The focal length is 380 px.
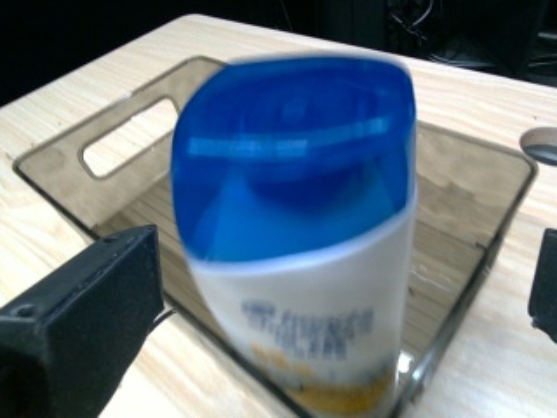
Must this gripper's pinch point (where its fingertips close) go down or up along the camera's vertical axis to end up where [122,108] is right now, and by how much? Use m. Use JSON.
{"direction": "up", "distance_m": 0.077}

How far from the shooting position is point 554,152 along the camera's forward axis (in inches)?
11.19

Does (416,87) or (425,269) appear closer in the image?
(425,269)

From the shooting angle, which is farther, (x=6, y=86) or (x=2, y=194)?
(x=6, y=86)

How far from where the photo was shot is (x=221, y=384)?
0.207 metres

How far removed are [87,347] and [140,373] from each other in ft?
0.576

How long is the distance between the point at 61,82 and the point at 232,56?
0.221 meters

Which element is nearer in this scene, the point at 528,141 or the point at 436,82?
the point at 528,141

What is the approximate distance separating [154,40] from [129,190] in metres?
0.328

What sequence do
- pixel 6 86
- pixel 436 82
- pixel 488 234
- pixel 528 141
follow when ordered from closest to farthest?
pixel 488 234
pixel 528 141
pixel 436 82
pixel 6 86

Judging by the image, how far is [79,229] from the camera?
0.649ft

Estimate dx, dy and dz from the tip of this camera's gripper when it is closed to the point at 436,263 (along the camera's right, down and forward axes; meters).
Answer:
(0.079, 0.027, 0.114)

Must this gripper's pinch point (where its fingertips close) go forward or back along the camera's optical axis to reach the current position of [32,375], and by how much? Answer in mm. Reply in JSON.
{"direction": "back", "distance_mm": 54}

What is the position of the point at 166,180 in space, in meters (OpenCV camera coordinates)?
(-0.094, -0.024, 0.329)

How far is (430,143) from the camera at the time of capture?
0.205m

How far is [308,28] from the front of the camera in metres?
1.394

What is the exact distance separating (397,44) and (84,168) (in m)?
1.527

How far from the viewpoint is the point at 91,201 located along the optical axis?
29.2 cm

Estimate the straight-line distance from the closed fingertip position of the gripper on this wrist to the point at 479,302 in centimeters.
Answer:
14.4

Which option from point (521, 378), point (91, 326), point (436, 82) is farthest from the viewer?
point (436, 82)

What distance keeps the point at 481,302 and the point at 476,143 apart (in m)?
0.090

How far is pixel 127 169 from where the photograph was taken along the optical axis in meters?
0.305

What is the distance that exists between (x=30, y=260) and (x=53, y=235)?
24mm

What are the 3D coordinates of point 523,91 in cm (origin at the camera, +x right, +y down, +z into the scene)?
(22.2, -10.7, 32.5)

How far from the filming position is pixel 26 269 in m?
0.292

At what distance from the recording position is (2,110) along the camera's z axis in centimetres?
47.4

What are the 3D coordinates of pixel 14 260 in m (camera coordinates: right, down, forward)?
(-0.198, 0.039, 0.300)
